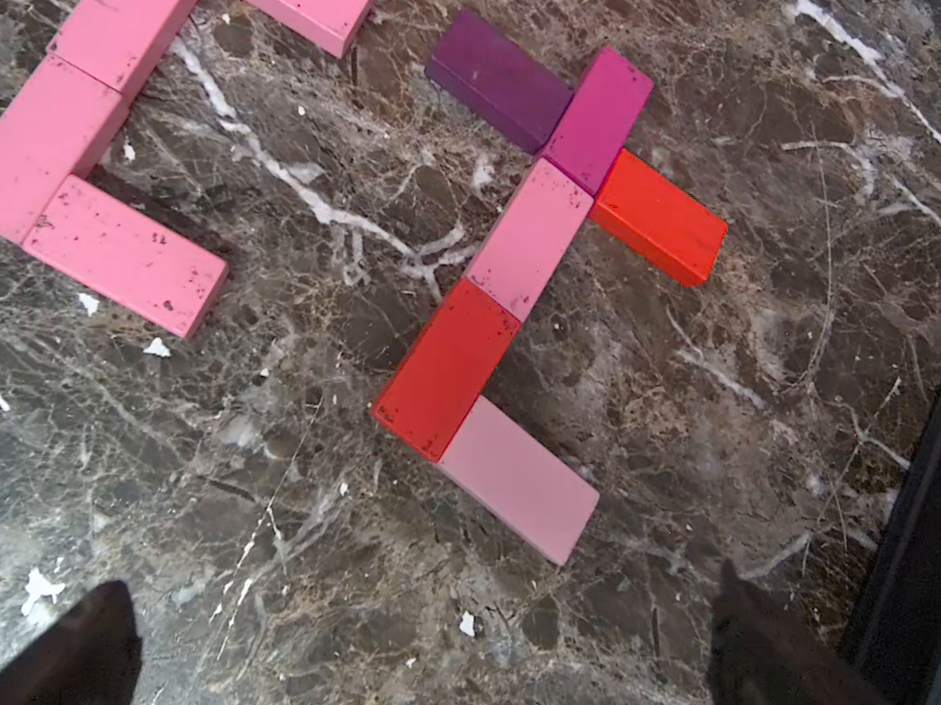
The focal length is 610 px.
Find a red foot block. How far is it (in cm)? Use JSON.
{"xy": [424, 404], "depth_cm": 22.6}
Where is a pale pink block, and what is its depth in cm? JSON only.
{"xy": [496, 460], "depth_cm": 22.9}
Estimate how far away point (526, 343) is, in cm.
25.5
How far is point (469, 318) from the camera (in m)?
0.24
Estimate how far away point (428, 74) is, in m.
0.26
